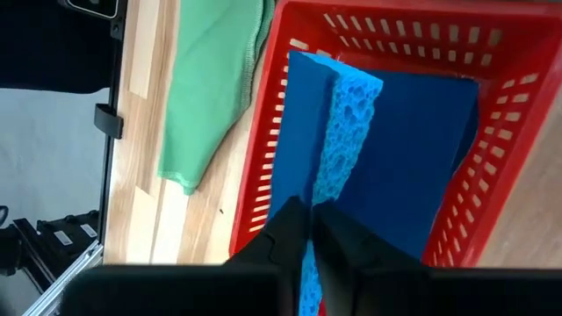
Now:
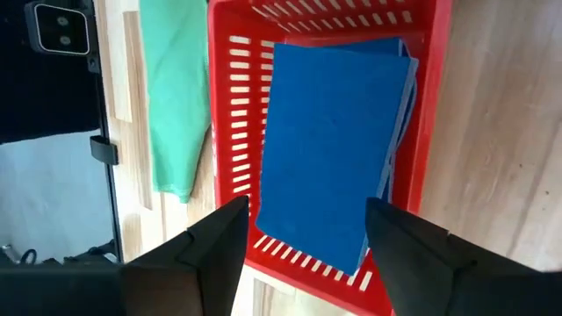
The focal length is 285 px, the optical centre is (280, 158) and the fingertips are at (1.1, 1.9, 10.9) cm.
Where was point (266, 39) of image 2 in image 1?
[323, 48]
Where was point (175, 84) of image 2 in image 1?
[205, 71]
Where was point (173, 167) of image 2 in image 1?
[184, 155]
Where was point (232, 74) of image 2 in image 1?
[283, 78]
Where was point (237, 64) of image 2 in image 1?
[289, 69]
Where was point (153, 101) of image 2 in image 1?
[176, 83]
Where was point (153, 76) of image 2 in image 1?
[182, 58]
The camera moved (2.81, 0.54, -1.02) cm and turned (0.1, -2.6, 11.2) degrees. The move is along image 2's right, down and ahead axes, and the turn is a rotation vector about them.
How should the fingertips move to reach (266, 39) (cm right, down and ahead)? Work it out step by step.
Same point in image 1: (323, 48)
Lens distortion: small
With the camera's turn undone = (323, 48) rotated by (-0.1, 2.6, -11.2) degrees = (314, 40)
Shift in x = 314 − 266 = 48 px
Pixels from centre = 314 − 280 = 34 px
Depth = (focal length × move right − pixels from centre × move ahead) ÷ shift = (285 × 2.81 − 34 × (-1.02)) ÷ 48 = (800.85 − (-34.68)) ÷ 48 = 835.53 ÷ 48 = 17.4 cm
Right of the camera = (x − centre x) × depth ÷ focal length = (266 − 280) × 17.4 ÷ 285 = -0.9 cm
Down from the camera = (y − centre y) × depth ÷ focal length = (39 − 158) × 17.4 ÷ 285 = -7.3 cm
Offset = (right, down, depth) − fingertips = (-0.9, -7.3, 17.4) − (1.1, 1.9, 10.9) = (-2.0, -9.2, 6.5) cm
Would the fingertips close on that exact spot? no
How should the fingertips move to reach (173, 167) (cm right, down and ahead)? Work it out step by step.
Same point in image 1: (184, 155)
Lens distortion: small
With the camera's turn undone = (184, 155) rotated by (-0.1, 2.6, -11.2) degrees = (199, 173)
Shift in x = 199 − 173 = 26 px
Pixels from centre = 199 − 280 = -81 px
Depth = (focal length × move right − pixels from centre × move ahead) ÷ shift = (285 × 2.81 − (-81) × (-1.02)) ÷ 26 = (800.85 − 82.62) ÷ 26 = 718.23 ÷ 26 = 27.6 cm
Right of the camera = (x − centre x) × depth ÷ focal length = (173 − 280) × 27.6 ÷ 285 = -10.4 cm
Down from the camera = (y − centre y) × depth ÷ focal length = (167 − 158) × 27.6 ÷ 285 = 0.9 cm
Offset = (right, down, depth) − fingertips = (-10.4, 0.9, 27.6) − (1.1, 1.9, 10.9) = (-11.5, -1.0, 16.7) cm
Would the fingertips close on that exact spot? no
